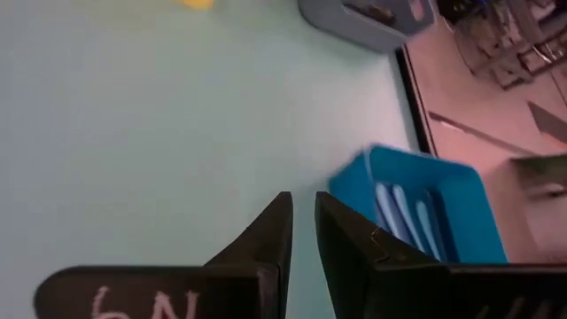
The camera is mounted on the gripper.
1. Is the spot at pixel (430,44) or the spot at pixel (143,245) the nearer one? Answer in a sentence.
The spot at pixel (143,245) is in front.
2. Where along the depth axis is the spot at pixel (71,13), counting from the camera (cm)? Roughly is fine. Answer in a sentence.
The camera is 25 cm from the spot at pixel (71,13).
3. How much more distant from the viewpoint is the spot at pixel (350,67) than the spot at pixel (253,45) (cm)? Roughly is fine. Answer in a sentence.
It's 8 cm deeper.
